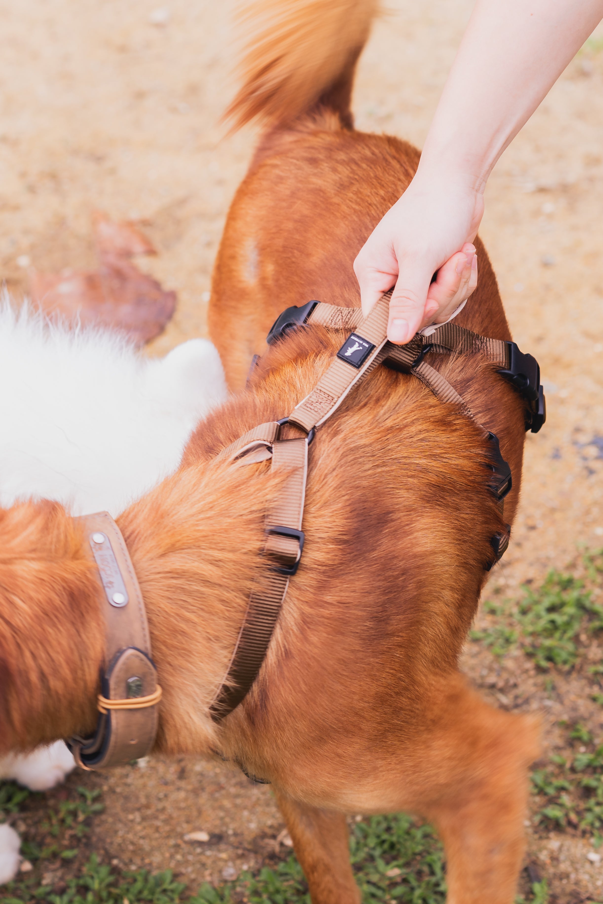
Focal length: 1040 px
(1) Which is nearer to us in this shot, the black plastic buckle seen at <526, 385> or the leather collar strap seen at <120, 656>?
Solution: leather collar strap
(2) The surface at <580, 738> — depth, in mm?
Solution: 875
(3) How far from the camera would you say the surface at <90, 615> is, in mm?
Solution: 517
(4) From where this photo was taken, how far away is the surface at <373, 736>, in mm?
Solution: 567
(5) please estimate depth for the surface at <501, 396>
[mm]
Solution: 682
